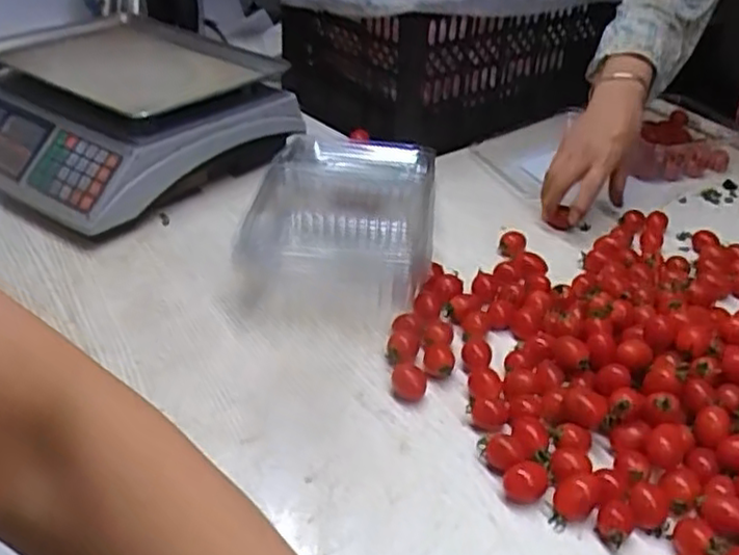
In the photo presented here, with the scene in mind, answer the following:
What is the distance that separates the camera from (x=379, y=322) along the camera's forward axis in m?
0.676

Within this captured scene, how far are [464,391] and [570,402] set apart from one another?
0.313ft

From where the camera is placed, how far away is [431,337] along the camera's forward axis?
0.634 metres

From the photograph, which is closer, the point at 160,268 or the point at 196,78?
the point at 160,268

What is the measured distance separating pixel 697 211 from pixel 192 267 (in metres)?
0.616

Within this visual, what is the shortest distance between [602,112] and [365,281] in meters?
0.472

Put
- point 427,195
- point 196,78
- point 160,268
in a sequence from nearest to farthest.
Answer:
point 160,268 → point 427,195 → point 196,78

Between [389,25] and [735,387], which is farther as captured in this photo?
[389,25]

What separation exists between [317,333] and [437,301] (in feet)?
0.383

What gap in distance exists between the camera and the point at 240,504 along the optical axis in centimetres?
30.6

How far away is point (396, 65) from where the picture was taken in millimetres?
1029

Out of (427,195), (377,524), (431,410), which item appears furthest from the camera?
(427,195)

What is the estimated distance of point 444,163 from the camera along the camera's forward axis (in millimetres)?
1045

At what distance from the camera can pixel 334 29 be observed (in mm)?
1072

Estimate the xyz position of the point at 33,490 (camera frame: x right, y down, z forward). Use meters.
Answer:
(-0.129, 0.082, 0.280)

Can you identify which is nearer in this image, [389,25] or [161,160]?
[161,160]

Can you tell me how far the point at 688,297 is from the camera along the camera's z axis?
643 mm

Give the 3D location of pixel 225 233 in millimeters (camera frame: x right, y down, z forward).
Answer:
(-162, -50, 816)

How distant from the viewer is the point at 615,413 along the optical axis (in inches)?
21.07

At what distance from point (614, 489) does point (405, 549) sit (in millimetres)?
152

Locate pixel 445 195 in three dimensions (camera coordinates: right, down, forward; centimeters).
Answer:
(10.3, -11.0, 97.1)

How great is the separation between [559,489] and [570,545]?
0.037 meters

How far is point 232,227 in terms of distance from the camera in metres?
0.825
